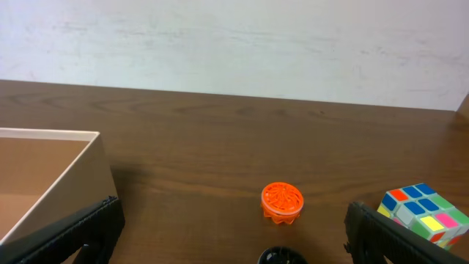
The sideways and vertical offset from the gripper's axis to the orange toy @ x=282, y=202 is 60 mm to the right and 128 mm down.
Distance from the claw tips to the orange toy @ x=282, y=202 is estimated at 210 mm.
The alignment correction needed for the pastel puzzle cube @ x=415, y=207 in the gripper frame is 192 mm to the right and 105 mm down.
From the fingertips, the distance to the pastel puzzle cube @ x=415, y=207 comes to 250 mm.
